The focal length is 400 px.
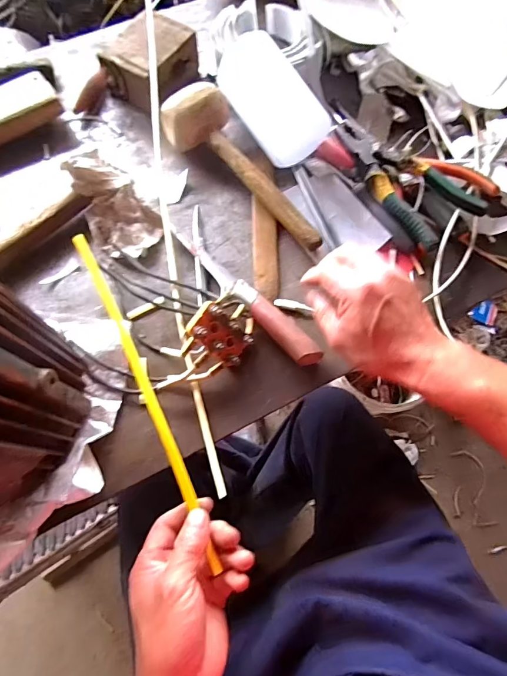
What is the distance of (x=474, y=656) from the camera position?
376 mm

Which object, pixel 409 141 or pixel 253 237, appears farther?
pixel 409 141

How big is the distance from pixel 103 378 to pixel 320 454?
316mm

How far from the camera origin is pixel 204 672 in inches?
11.50

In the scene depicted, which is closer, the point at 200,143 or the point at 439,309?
the point at 439,309

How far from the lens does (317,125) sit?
48.7cm

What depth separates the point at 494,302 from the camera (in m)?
1.140

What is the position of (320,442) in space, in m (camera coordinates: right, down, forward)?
(0.095, 0.148, 0.569)

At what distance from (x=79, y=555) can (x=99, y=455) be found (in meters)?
0.712

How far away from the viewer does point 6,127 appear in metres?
0.501

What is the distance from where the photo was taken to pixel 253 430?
0.962 metres

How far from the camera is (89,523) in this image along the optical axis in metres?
0.700

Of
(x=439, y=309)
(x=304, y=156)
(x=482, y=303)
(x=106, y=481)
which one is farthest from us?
(x=482, y=303)

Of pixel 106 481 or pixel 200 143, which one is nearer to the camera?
pixel 106 481

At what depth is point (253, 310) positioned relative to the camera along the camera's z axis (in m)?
0.423

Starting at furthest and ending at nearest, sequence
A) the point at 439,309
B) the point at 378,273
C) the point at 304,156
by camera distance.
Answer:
the point at 304,156 > the point at 439,309 > the point at 378,273

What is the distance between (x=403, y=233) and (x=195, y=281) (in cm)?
24.5

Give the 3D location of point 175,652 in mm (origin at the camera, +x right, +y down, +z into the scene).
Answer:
(-54, 217, 277)

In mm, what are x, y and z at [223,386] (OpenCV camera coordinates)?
(-32, 51, 425)

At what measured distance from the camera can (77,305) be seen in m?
0.449

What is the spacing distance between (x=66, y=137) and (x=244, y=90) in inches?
10.13

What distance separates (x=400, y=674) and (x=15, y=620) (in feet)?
2.938

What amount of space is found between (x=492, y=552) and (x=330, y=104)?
989 millimetres
